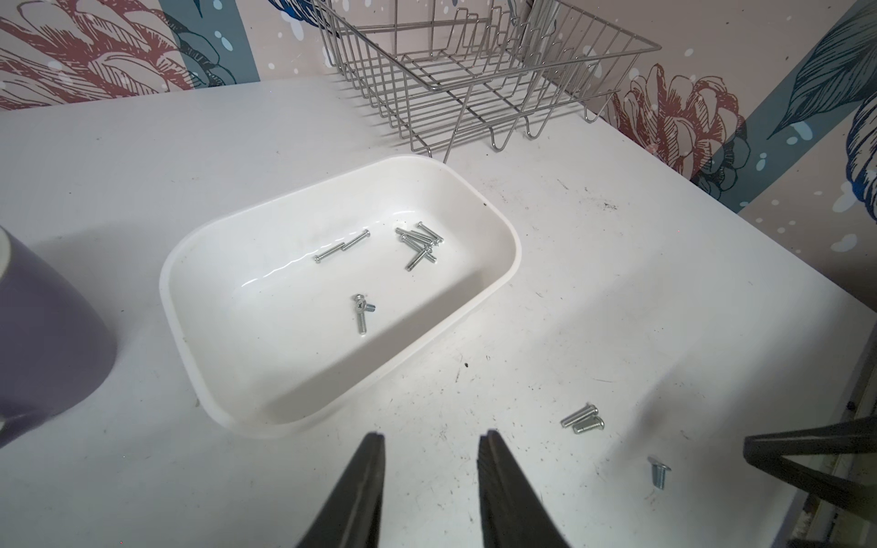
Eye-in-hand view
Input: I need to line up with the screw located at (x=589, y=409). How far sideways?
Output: 129 millimeters to the right.
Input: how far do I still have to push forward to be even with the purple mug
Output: 77 millimeters.
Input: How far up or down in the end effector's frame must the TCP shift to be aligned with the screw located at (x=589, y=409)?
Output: 123 millimeters down.
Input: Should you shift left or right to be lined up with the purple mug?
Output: Left.
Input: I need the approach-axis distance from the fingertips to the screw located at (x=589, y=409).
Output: 114 millimeters.
